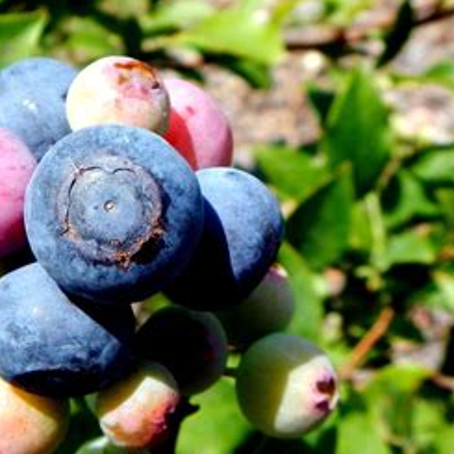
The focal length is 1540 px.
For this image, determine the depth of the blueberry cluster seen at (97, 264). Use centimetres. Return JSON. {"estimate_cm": 13.1}
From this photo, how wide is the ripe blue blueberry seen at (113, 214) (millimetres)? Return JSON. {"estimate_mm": 15}
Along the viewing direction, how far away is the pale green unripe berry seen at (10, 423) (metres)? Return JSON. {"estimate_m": 0.145}
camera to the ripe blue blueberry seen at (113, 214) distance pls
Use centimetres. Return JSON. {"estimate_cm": 13.1}
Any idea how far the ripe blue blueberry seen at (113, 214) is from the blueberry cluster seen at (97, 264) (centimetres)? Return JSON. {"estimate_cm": 0.5}
